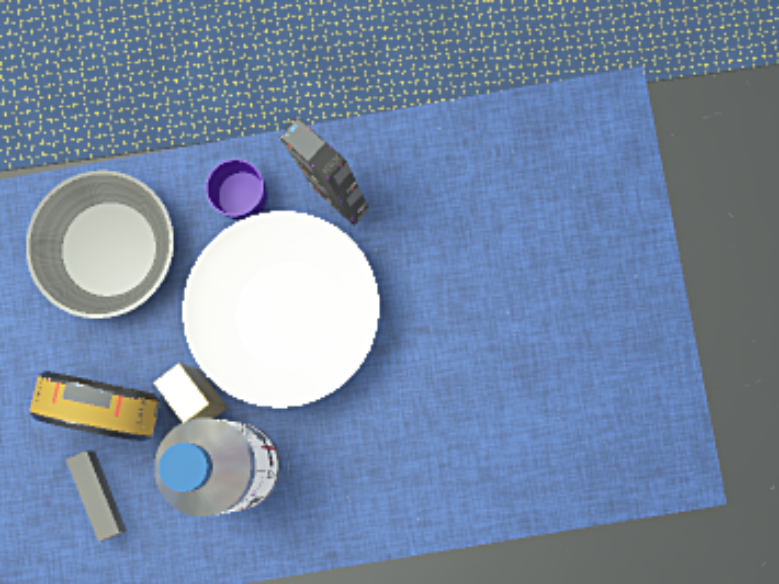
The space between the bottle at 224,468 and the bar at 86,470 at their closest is 2.5in.
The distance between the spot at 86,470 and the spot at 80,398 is 3.4in.
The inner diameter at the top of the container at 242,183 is 1.6in.
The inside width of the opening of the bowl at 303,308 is 5.5in.
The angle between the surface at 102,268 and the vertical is 90 deg.
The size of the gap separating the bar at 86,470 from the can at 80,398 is 0.7in.
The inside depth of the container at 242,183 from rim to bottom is 0.9in.
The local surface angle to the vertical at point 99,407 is 65 deg.
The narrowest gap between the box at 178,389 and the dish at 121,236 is 2.4in.
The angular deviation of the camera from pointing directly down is 11 deg.
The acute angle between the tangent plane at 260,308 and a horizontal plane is 0 deg.
